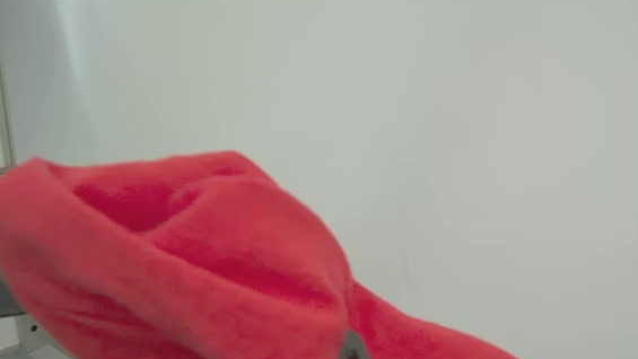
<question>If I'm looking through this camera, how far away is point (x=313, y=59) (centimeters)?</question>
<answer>68.4cm.</answer>
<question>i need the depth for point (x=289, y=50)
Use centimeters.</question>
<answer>70.5cm.</answer>
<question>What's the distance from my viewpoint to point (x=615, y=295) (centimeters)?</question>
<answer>48.7cm.</answer>
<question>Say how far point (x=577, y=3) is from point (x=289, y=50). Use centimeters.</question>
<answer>32.8cm.</answer>
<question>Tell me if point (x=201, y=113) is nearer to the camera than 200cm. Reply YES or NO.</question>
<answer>YES.</answer>
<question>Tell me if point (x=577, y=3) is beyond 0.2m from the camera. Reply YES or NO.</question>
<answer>YES.</answer>
